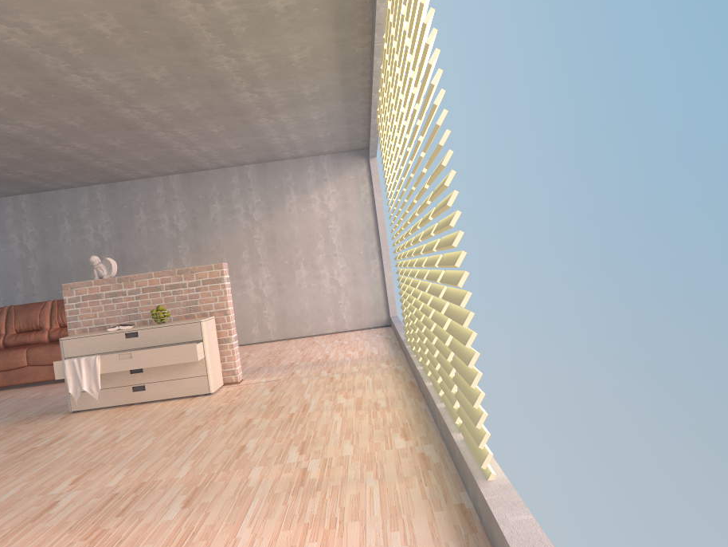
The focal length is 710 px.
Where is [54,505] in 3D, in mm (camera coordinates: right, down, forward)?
(-1356, 1018, 3099)

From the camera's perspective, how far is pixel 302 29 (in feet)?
15.3

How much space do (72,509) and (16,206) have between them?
789 cm

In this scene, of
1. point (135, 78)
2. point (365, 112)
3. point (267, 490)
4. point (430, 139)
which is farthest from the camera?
point (365, 112)

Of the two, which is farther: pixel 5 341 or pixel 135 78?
pixel 5 341

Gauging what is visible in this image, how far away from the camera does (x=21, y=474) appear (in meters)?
3.80

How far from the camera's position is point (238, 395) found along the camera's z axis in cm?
551

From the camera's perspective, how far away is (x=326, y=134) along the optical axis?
8329mm

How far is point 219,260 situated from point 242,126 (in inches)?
114

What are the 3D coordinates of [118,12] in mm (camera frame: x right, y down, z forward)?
(-1391, -1477, 3994)

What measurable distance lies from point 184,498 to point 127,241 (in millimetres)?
7400

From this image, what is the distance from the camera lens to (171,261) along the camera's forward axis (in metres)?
9.78

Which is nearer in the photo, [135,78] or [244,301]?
[135,78]

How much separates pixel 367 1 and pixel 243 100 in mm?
2239

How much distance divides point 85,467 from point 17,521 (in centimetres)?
81

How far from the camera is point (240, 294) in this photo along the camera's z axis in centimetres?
978

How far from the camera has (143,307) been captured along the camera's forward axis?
6.12 meters

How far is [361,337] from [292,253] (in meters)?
1.76

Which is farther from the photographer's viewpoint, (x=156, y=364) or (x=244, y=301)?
(x=244, y=301)

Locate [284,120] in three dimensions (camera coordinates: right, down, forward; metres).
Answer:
(-0.82, -1.58, 7.31)

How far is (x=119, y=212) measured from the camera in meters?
9.77

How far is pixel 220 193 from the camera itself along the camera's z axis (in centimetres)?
977

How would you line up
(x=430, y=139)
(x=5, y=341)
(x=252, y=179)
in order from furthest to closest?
(x=252, y=179) → (x=5, y=341) → (x=430, y=139)
